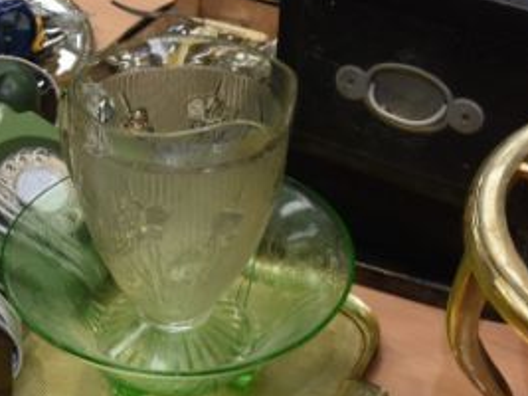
If you measured straight from the green glass bowl at column 206, row 347 to the point at column 396, row 68 with a ruler, what would you get? Report lengths in centimeters. Digits only.
Answer:
24
How far is the point at column 374, row 131 from the point at column 111, row 157? Report lengths in centimeters. Digits only.
Answer:
24
please estimate depth for the green glass bowl at column 206, row 347
Report lengths in centimeters. Digits only.
Answer:
121
